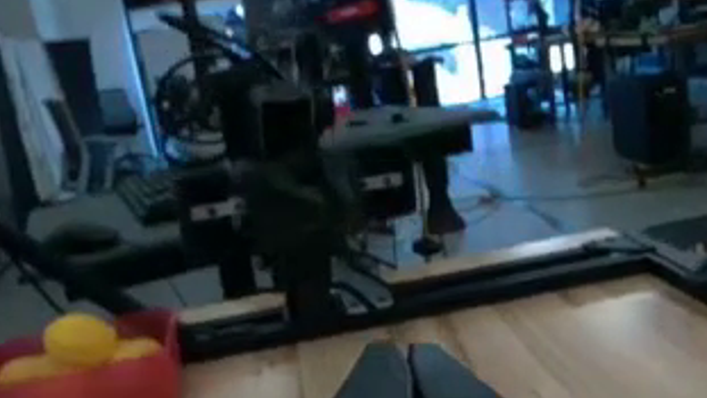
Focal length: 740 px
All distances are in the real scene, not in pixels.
A straight line from the point at (94, 258) to the point at (496, 87) would be 5.05 meters long.
The 3D distance between the point at (633, 135) and the point at (578, 201) comes to 0.79 meters.
The actual distance between the point at (494, 46) and the point at (621, 305) is close to 5.18 meters.
The point at (496, 87) sits 5.74 meters from the camera.
Along the camera's viewing axis, the point at (621, 305) is 0.71 meters out.
The depth of the point at (633, 135) is 4.65 meters.
In this image, the depth of the point at (494, 46) is roughly 5.68 meters.
Measured from the camera, the farther of the point at (94, 258) and the point at (342, 183) is the point at (94, 258).
